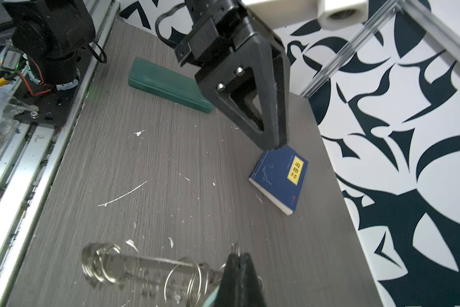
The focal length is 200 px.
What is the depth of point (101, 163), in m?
0.35
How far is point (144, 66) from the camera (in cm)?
46.5
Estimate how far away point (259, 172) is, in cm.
50.1
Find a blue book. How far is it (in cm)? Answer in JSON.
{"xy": [277, 175], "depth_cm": 52.3}
